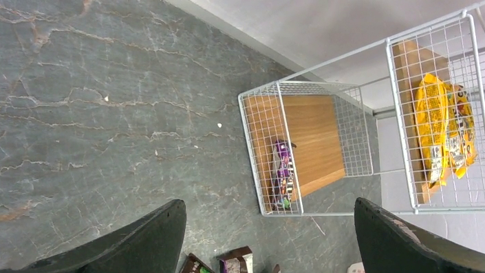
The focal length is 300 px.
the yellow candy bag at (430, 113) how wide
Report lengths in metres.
0.031 metres
